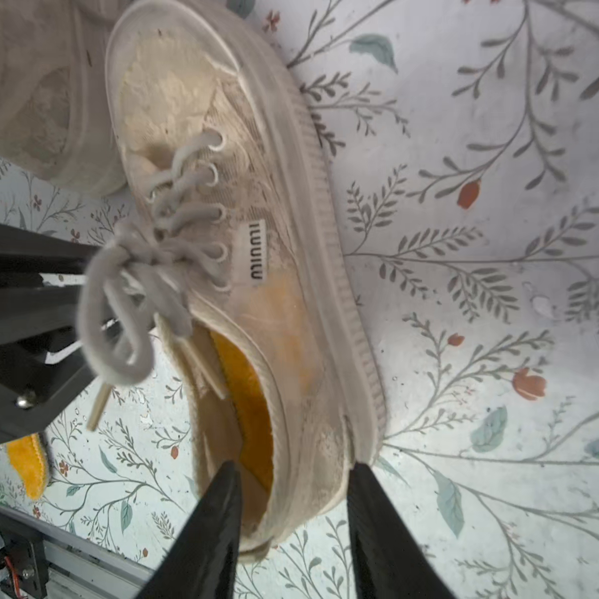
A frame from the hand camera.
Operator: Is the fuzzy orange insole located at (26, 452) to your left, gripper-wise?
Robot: yes
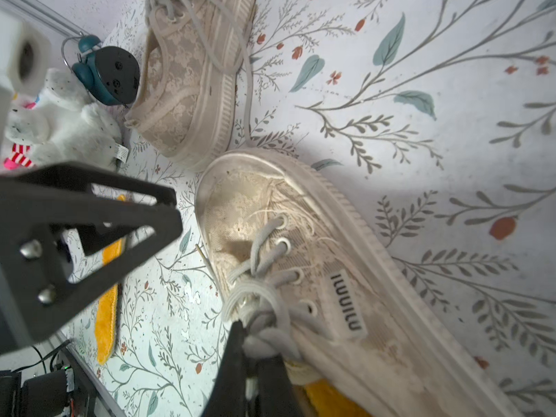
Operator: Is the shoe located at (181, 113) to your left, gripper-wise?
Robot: yes
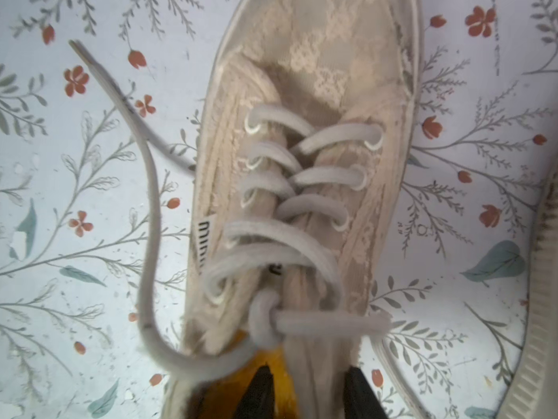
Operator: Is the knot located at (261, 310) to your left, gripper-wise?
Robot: yes
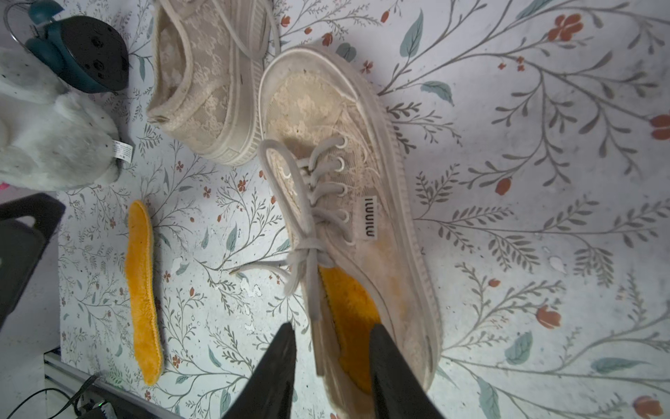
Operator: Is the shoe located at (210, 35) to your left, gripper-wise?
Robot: yes
